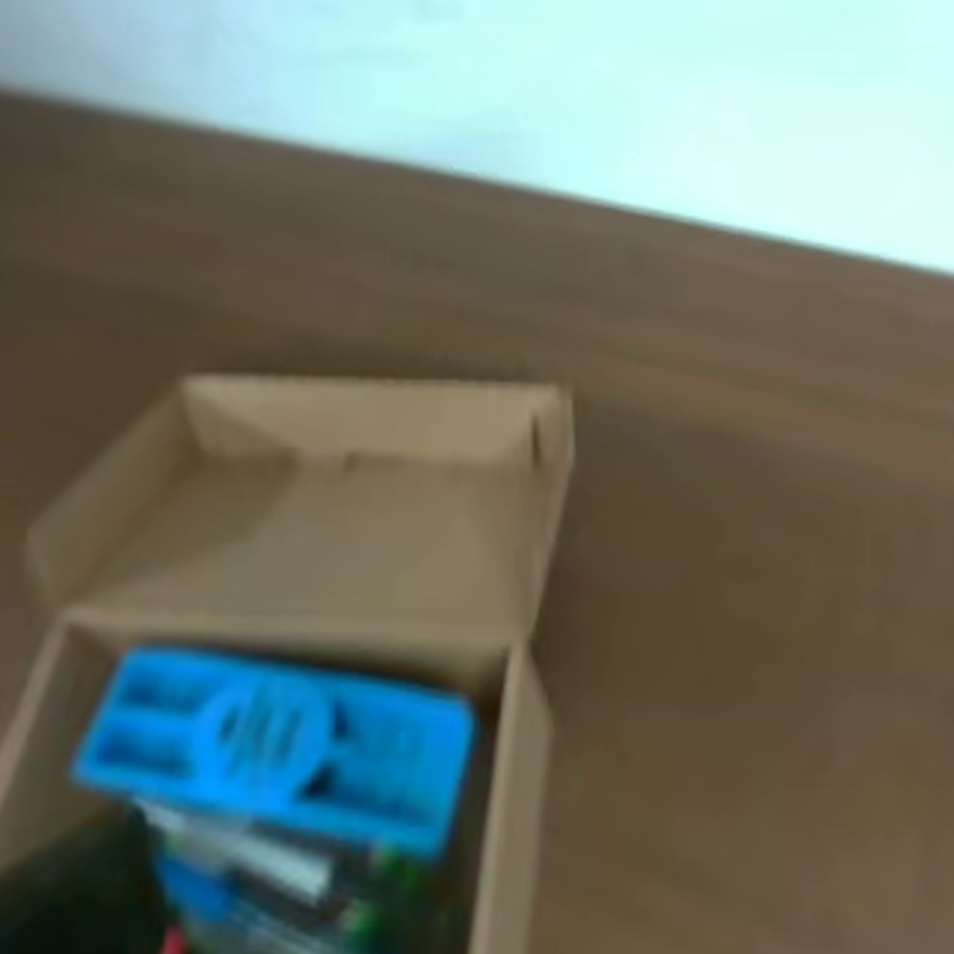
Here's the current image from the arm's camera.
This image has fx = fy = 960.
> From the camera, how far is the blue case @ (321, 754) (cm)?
34.5 centimetres
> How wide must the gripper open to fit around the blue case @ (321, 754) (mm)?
56 millimetres
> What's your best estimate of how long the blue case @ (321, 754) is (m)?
0.143 metres
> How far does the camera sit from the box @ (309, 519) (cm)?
43.8 centimetres
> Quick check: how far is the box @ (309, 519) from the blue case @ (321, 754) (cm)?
12.8 centimetres
